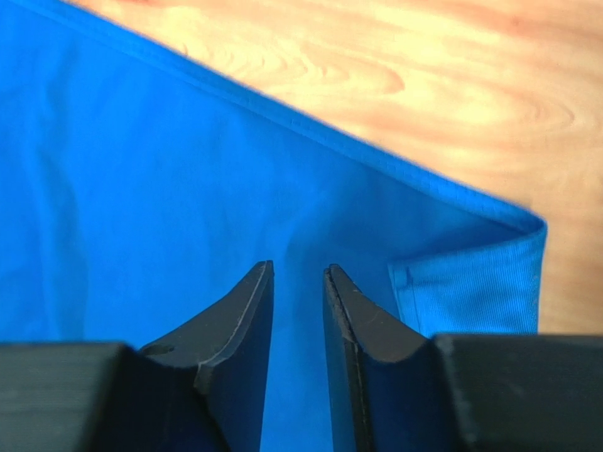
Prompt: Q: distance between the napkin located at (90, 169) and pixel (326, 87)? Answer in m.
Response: 0.108

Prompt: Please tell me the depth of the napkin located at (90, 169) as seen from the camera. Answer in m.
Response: 0.175

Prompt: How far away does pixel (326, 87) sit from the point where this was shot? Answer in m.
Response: 0.158

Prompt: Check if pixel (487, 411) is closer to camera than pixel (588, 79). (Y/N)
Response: Y.

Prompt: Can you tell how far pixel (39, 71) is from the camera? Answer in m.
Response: 0.174

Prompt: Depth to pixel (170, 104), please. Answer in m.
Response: 0.166

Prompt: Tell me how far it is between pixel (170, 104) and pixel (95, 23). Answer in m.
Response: 0.048

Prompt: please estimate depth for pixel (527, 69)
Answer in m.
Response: 0.148

